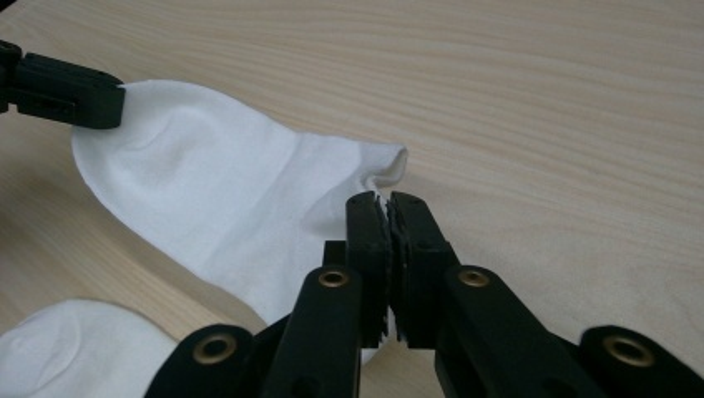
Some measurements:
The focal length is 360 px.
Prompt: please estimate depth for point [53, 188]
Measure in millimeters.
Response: 227 mm.

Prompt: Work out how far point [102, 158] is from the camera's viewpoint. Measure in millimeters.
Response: I'd say 181 mm.

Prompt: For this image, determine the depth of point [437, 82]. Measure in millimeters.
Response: Somewhere near 210 mm.

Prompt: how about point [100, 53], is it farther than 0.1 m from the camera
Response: yes

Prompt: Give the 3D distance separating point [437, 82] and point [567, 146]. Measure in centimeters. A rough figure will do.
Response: Roughly 8 cm in a straight line.

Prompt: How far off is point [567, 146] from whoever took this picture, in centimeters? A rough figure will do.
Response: It's about 17 cm away.

